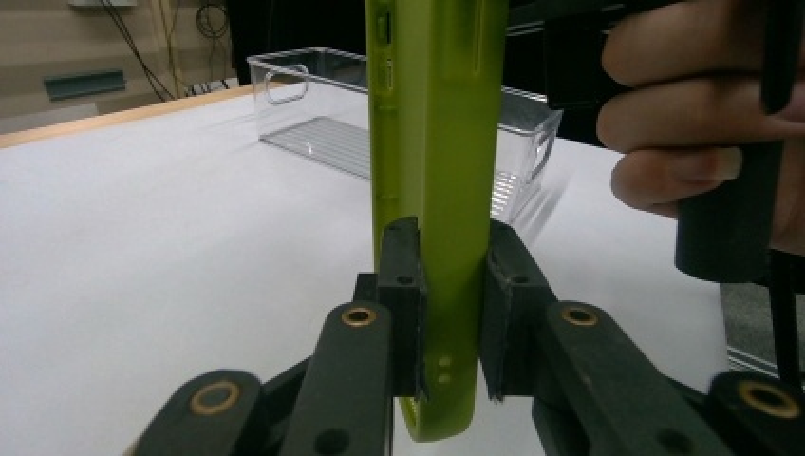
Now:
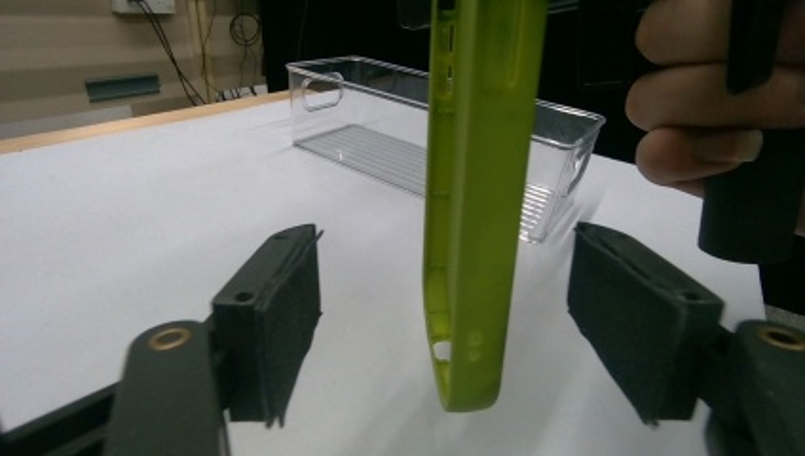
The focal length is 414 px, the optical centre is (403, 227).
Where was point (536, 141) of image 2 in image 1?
[501, 130]
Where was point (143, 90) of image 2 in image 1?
[108, 86]
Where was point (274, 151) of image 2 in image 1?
[239, 147]
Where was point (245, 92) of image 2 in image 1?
[215, 86]
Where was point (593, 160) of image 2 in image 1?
[557, 144]
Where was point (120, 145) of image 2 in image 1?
[77, 146]
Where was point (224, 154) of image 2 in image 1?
[188, 152]
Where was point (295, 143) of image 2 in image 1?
[261, 138]
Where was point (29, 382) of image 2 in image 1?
out of view
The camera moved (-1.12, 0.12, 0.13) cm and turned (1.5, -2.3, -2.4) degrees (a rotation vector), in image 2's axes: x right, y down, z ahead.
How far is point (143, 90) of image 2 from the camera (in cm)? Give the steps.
Same point in image 1: (108, 86)
Lens distortion: small
Corrected for the turn = (108, 86) rotated by (-1.5, 2.3, 2.4) degrees = (140, 90)
Shift in x = 140 - 143 = -3 px, too small to triangulate
Estimated depth ~ 134.5 cm
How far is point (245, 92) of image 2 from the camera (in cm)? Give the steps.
Same point in image 1: (215, 86)
Lens distortion: small
Corrected for the turn = (215, 86) rotated by (-1.5, 2.3, 2.4) degrees = (242, 93)
Shift in x = 242 - 245 = -3 px, too small to triangulate
Estimated depth ~ 164.2 cm
